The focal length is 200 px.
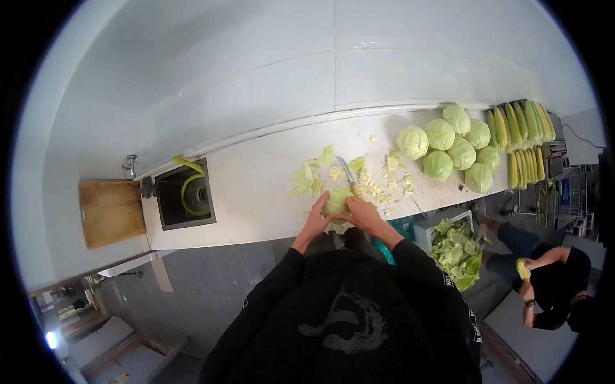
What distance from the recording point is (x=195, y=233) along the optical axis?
807 millimetres

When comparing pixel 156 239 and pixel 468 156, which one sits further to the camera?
pixel 156 239

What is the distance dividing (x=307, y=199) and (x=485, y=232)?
177.2 centimetres

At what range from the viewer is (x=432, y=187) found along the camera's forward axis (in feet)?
2.306

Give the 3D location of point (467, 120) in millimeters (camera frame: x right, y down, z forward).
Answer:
(643, -316, 571)

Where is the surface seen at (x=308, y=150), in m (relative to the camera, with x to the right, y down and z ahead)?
(-0.009, -0.182, 0.742)

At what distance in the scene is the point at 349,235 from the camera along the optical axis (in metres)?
0.977

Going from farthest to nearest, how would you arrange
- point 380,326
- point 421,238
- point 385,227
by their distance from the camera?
point 421,238 → point 385,227 → point 380,326

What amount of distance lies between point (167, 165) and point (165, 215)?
0.880 ft

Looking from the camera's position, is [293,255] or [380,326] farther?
[293,255]

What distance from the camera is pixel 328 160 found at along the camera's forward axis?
2.429ft

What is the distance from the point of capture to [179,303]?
1.607 metres

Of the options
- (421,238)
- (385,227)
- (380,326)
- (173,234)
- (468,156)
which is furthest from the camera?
(421,238)

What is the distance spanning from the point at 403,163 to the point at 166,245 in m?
1.211

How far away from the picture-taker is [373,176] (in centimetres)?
72.6

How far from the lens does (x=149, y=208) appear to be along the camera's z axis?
81.7 cm

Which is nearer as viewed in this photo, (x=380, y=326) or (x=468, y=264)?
(x=380, y=326)

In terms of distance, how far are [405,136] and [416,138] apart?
4.3 cm

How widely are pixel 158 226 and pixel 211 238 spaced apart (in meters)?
0.367

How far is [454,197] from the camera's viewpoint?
2.266 ft

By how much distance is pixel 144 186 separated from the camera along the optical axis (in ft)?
2.638

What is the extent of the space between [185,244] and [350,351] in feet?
2.986

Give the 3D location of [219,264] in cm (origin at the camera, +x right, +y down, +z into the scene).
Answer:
(-82.8, 61.0, 156.9)
